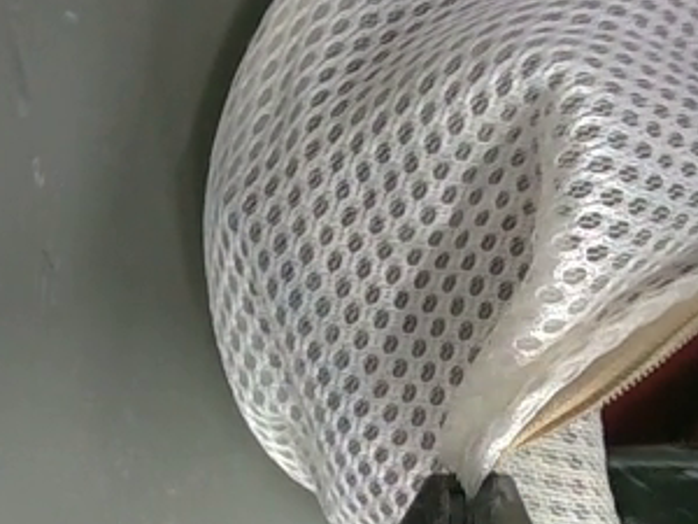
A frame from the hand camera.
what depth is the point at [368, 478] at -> Depth: 155 millimeters.
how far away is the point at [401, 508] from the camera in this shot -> The camera is 151 millimeters from the point at [401, 508].
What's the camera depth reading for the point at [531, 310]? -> About 136 millimeters from the camera.
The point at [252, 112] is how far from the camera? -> The depth is 174 millimeters.
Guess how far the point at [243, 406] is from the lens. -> Depth: 181 millimeters.
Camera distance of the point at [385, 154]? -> 159 millimeters from the camera.
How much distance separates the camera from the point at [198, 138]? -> I'd say 181 millimeters.
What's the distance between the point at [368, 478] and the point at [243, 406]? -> Just about 36 millimeters.
